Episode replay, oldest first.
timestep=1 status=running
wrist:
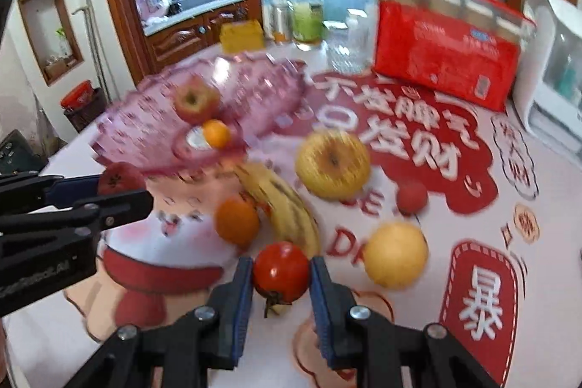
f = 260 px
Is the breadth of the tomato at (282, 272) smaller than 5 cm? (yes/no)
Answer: Yes
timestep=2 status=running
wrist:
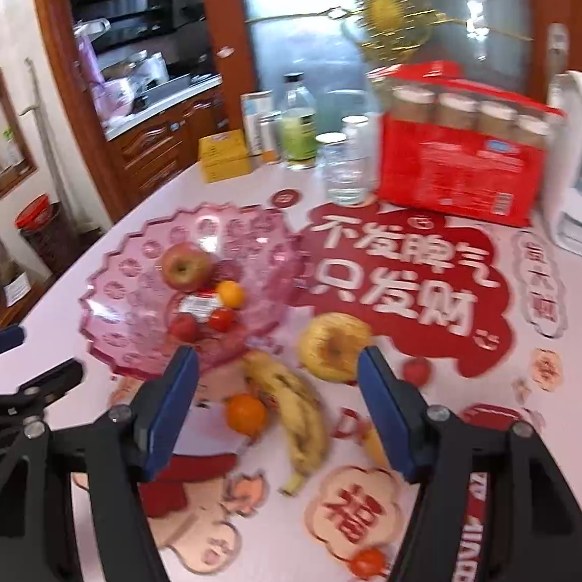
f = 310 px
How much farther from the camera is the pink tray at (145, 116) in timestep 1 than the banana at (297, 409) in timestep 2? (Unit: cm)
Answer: 8.1 cm
